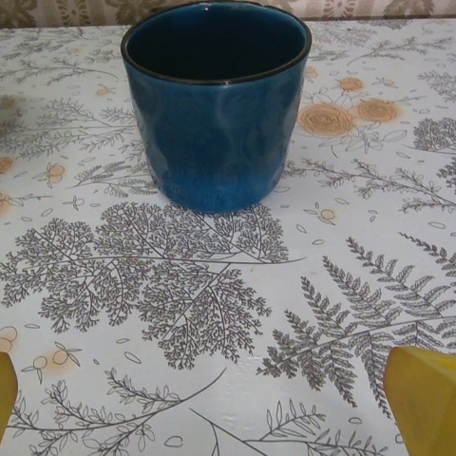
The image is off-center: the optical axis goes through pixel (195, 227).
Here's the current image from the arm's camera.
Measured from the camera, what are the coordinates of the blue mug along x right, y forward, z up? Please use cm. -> (0.9, 15.5, 5.1)
